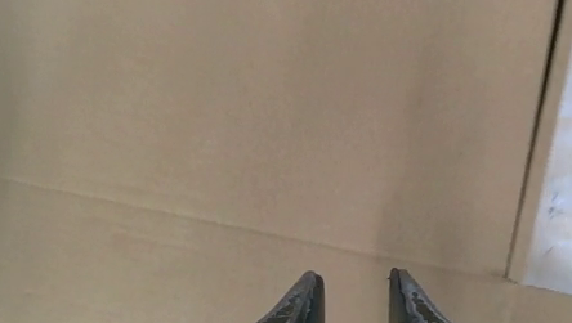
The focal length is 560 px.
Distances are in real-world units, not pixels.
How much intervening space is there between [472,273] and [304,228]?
0.194 feet

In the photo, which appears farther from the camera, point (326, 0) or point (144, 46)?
point (144, 46)

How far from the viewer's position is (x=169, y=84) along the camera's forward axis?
8.41 inches

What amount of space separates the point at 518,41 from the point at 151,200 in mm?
141

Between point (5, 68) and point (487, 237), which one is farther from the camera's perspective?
point (5, 68)

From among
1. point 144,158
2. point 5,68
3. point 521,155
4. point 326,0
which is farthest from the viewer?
point 5,68

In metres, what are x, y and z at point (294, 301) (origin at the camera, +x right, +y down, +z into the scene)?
(0.002, 0.030, 0.116)

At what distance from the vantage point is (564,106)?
221 millimetres

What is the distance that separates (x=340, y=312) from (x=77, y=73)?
134mm

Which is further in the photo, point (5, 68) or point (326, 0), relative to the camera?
point (5, 68)

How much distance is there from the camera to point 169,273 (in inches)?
8.34

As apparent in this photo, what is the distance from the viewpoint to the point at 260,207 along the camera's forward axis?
200 mm

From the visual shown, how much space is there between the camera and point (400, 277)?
134 millimetres

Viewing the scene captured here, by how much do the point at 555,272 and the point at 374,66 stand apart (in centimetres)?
12.1

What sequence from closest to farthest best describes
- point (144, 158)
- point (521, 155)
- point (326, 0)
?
point (521, 155)
point (326, 0)
point (144, 158)

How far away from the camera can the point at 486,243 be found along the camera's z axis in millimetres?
173

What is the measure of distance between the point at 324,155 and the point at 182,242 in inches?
2.47

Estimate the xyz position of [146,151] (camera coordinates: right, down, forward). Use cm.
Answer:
(-5.0, -0.3, 21.7)

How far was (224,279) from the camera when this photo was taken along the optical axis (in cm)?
20.4

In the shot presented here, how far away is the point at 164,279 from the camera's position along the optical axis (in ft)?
0.697

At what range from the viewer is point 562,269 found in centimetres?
22.1

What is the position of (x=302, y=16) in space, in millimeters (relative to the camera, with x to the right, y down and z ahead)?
(6, -49, 196)

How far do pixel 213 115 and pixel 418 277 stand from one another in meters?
0.092
